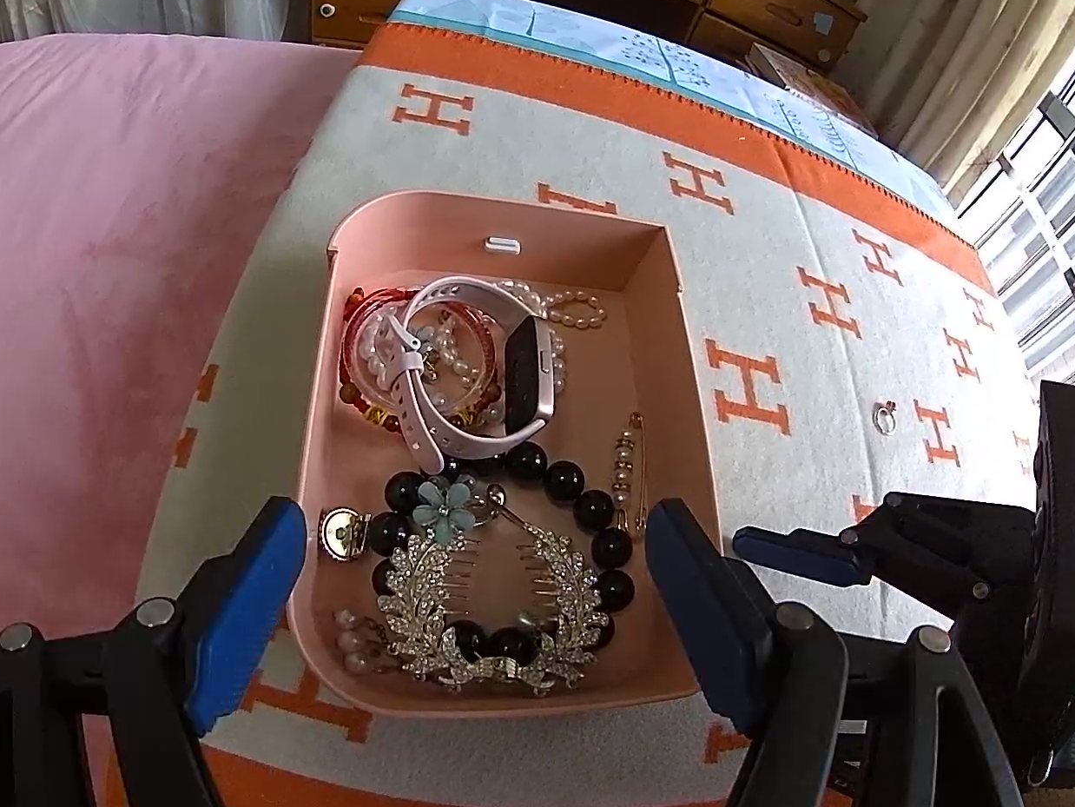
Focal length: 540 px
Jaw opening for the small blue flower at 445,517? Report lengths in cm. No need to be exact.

2cm

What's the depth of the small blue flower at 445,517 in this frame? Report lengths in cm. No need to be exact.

17cm

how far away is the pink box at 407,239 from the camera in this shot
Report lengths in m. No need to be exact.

0.21m

